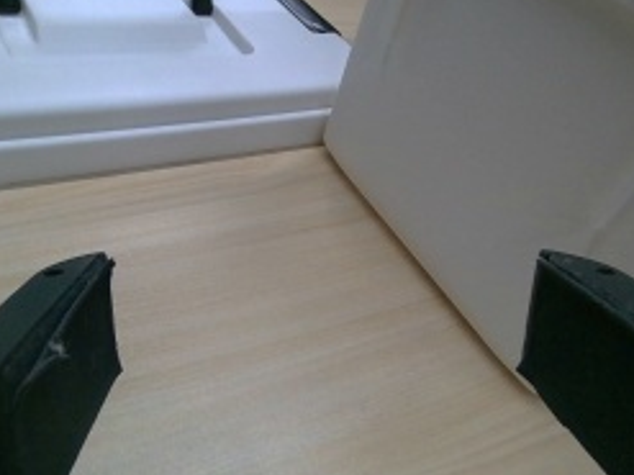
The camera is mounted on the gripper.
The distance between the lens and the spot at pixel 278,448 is 17.2 cm.
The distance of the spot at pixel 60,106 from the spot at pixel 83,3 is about 8.7 cm.
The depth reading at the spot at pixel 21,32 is 23.6 cm.
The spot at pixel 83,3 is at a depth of 26.5 cm.
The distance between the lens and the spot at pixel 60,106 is 20.9 cm.
